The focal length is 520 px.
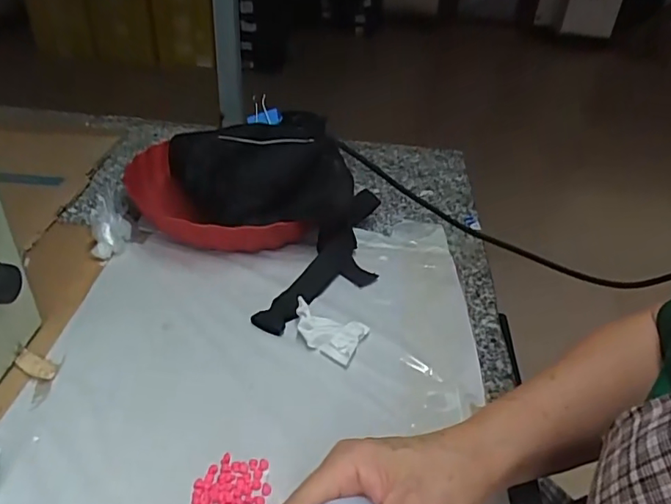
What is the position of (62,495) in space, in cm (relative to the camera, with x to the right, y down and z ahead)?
(-17.6, 15.7, 33.4)

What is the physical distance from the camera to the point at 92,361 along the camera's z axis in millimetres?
422

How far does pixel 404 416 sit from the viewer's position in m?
0.402

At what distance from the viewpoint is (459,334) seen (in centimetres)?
47.6

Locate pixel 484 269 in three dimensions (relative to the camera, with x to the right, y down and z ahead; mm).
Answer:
(169, 19, 584)

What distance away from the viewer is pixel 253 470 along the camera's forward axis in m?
0.351

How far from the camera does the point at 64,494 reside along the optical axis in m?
0.335

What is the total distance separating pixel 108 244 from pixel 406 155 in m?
0.492

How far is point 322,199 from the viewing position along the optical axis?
55.6 cm

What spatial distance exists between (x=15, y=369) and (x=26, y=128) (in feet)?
1.815

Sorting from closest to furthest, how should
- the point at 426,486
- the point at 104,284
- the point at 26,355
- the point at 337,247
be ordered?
the point at 426,486, the point at 26,355, the point at 104,284, the point at 337,247

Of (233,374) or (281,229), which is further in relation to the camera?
(281,229)

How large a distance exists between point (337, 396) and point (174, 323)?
0.164 meters

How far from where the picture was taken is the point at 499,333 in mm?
491

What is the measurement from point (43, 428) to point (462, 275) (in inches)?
16.26

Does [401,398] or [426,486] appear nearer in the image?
[426,486]

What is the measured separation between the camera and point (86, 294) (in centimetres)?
50.8

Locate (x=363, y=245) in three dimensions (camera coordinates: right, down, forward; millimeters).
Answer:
(32, -7, 588)

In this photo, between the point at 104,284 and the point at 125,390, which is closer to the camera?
the point at 125,390

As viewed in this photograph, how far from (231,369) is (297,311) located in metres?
0.077

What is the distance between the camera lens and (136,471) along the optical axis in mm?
350

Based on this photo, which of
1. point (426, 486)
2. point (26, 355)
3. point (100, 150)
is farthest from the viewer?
point (100, 150)

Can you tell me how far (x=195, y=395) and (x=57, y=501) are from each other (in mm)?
111
